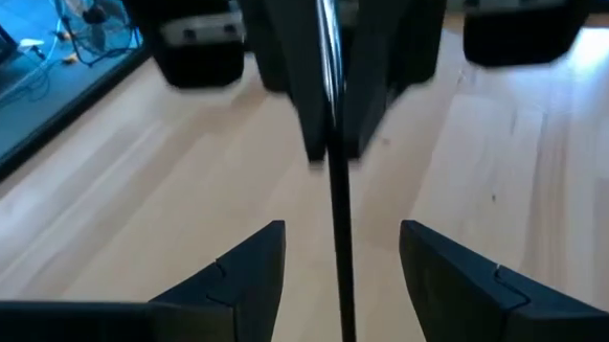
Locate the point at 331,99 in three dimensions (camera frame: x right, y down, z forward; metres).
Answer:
(0.007, -0.020, 0.094)

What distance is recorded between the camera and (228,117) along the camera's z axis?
463 mm

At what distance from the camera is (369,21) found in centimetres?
9.9

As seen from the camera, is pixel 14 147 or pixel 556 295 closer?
pixel 556 295

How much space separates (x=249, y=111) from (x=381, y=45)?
0.39 metres

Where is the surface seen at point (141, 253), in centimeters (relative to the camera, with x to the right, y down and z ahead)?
(-16.5, 8.4, 33.9)

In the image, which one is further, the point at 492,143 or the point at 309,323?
the point at 492,143

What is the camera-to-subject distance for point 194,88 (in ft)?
0.57

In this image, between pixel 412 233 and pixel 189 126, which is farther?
pixel 189 126

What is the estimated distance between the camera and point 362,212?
0.33 m

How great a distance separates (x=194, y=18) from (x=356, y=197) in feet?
0.77

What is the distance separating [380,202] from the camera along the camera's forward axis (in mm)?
330

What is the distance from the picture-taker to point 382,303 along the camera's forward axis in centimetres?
26.6

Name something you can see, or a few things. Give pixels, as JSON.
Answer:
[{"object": "makeup brush", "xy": [334, 209]}]

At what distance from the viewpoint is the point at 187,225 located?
35.4 centimetres

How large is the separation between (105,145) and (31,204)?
0.11 meters

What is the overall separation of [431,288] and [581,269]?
0.26 m

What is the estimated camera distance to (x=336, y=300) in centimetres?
27.5
